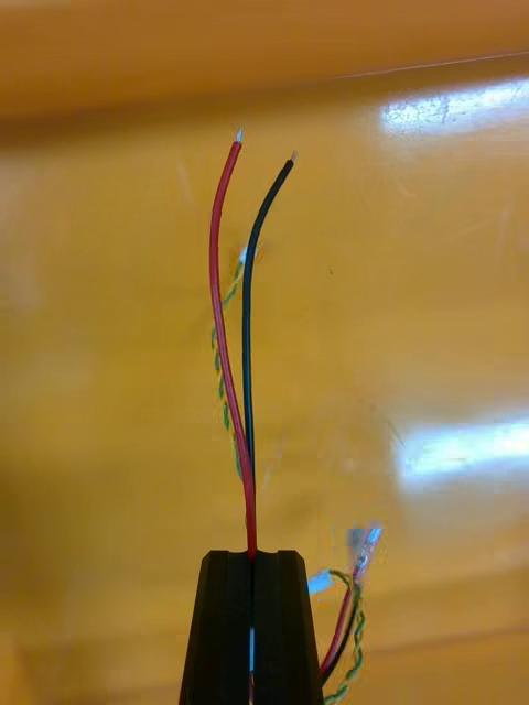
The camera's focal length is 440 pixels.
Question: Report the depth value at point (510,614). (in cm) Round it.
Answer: Roughly 23cm

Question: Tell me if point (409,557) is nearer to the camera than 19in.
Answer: Yes

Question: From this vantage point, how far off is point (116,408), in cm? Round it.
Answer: Roughly 17cm

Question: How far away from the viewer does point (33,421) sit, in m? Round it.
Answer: Roughly 0.17m

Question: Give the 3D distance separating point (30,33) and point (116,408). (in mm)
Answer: Roughly 120mm

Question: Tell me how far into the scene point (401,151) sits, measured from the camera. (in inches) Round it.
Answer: Roughly 6in

